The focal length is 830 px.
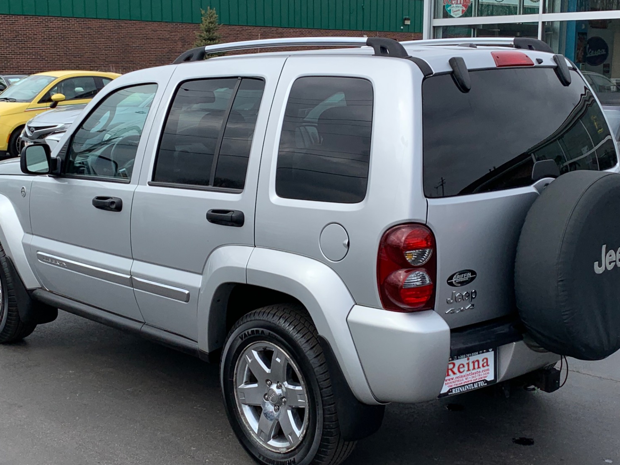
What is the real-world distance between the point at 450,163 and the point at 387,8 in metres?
41.9

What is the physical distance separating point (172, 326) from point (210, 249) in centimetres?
59

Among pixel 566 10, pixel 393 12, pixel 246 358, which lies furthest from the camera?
pixel 393 12

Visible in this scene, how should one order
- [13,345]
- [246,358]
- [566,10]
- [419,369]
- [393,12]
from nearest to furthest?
[419,369], [246,358], [13,345], [566,10], [393,12]

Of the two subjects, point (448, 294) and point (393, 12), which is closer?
point (448, 294)

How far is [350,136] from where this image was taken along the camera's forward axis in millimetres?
3573

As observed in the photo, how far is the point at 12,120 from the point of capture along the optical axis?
629 inches

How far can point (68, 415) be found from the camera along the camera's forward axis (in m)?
4.58

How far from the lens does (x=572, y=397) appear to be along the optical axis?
4.84m

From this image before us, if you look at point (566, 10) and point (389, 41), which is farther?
point (566, 10)

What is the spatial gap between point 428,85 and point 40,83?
581 inches

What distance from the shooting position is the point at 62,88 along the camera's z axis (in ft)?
54.7

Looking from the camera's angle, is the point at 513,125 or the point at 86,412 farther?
the point at 86,412

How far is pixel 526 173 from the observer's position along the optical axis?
3.73m

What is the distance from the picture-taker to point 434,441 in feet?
14.0

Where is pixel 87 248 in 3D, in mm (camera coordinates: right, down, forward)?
(-1309, 97, 4874)

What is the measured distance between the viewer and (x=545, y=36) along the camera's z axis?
17449 millimetres

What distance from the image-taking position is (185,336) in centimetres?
434

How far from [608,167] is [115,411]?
2.96 meters

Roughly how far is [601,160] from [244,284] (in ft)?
6.23

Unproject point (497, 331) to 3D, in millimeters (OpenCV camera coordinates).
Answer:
(809, 429, 3596)

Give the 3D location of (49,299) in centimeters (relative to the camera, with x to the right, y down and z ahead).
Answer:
(-166, 43, 528)

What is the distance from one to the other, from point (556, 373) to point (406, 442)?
0.84 m
